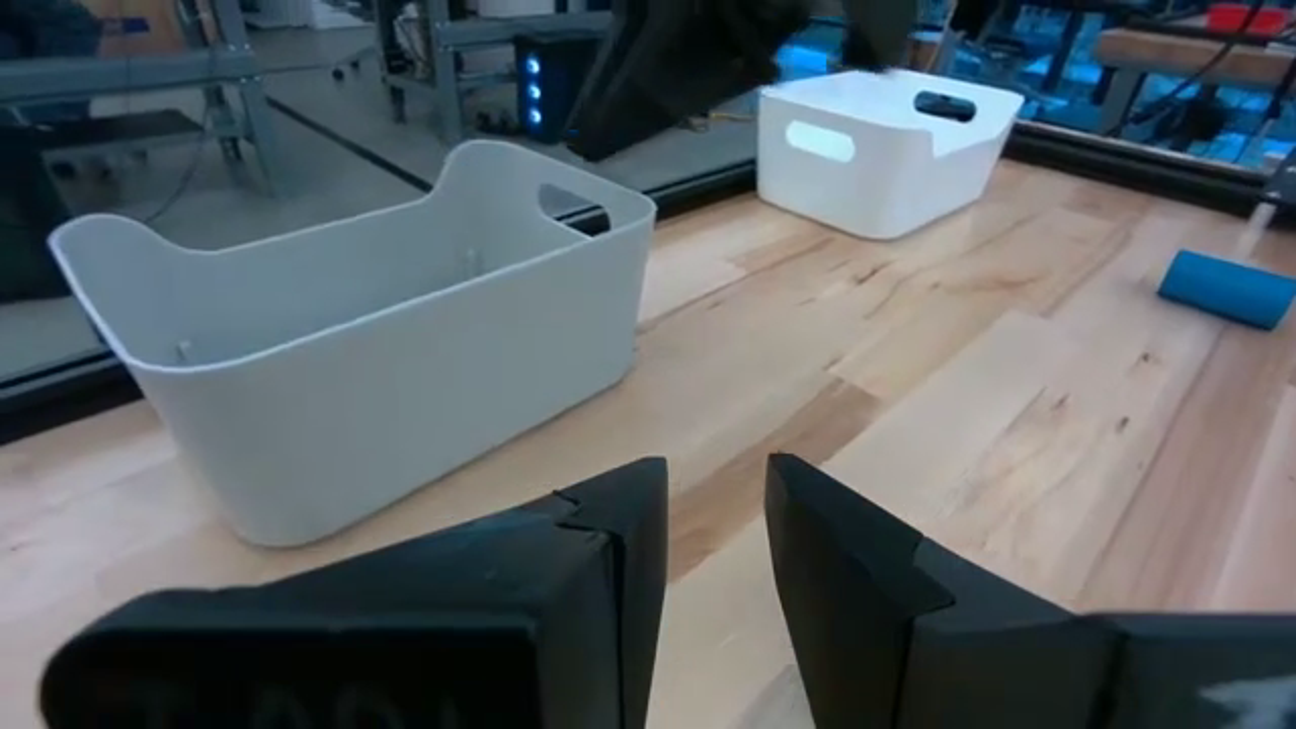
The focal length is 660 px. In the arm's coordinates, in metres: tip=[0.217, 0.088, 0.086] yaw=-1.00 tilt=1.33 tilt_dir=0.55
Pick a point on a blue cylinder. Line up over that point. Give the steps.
Blue cylinder: pixel (1230, 290)
Spot straight below the gripper: below the image
Gap right in the image ≈ 0.341 m
Gap up in the image ≈ 0.272 m
Image right, in the arm's axes = (cos(yaw), sin(yaw)) = (cos(-1.00), sin(-1.00)) = (0.540, -0.841)
Image up, in the arm's axes = (-sin(yaw), cos(yaw)) = (0.841, 0.540)
Move = gap right × image right + gap up × image up = 0.341 × (0.540, -0.841) + 0.272 × (0.841, 0.540) = (0.413, -0.140) m
Target = tip + move = (0.217, 0.088) + (0.413, -0.140) = (0.630, -0.052) m
Length of the move = √(0.413² + (-0.140)²) = 0.436 m
Lined up before moving (within 0.02 m)? 0.436 ≥ 0.02, so no
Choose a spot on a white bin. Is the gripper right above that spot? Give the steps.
White bin: pixel (349, 351)
Spot straight below the gripper: below the image
Gap right in the image ≈ -0.099 m
Gap up in the image ≈ 0.085 m
Image right, in the arm's axes = (cos(yaw), sin(yaw)) = (cos(-1.00), sin(-1.00)) = (0.540, -0.841)
Image up, in the arm's axes = (-sin(yaw), cos(yaw)) = (0.841, 0.540)
Move = gap right × image right + gap up × image up = -0.099 × (0.540, -0.841) + 0.085 × (0.841, 0.540) = (0.018, 0.129) m
Target = tip + move = (0.217, 0.088) + (0.018, 0.129) = (0.235, 0.217) m
Length of the move = √(0.018² + 0.129²) = 0.130 m
Lined up (within 0.02 m)? 0.130 ≥ 0.02, so no
